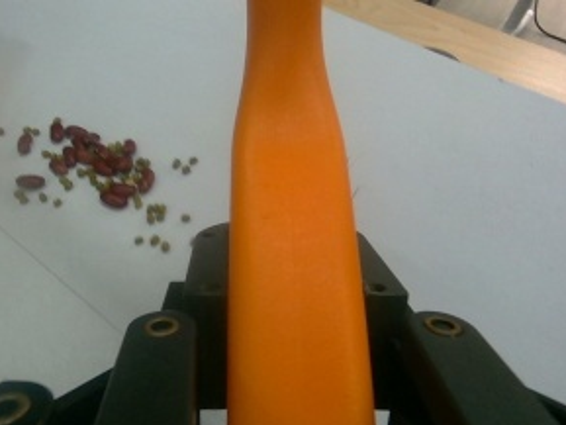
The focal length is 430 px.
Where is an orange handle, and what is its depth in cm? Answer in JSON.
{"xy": [300, 412], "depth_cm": 6.4}
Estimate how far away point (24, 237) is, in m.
0.223
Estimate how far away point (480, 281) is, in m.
0.214
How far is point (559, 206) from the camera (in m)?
0.241
